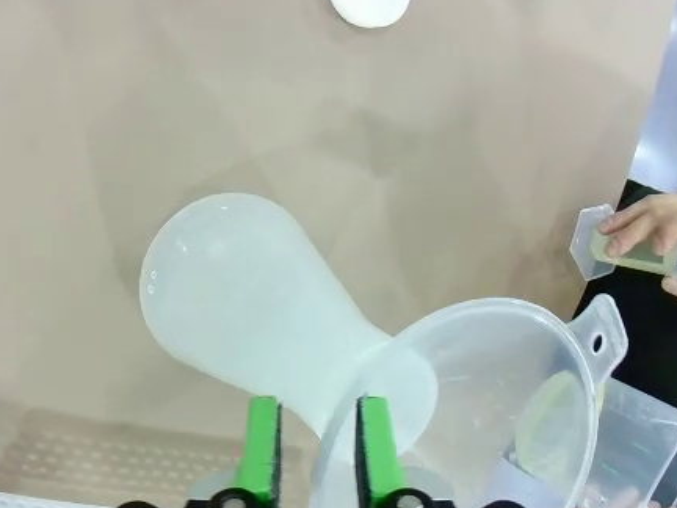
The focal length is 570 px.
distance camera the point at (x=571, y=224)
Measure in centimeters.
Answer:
49.5 cm
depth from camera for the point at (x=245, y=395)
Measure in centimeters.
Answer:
35.7 cm
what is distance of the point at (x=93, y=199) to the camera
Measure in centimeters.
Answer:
27.8 cm
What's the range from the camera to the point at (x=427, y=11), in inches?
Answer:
14.1 in
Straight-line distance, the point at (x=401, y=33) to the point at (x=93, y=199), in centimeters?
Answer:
21.9 cm
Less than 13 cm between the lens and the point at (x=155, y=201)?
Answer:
no
